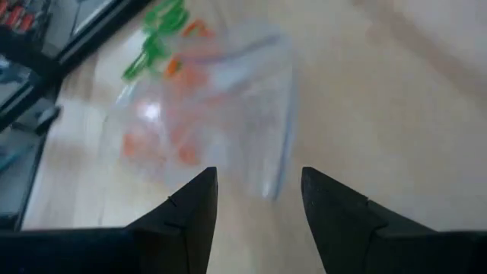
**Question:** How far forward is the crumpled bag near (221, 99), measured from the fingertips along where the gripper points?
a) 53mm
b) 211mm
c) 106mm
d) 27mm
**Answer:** c

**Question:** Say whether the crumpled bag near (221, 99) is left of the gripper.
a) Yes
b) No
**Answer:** a

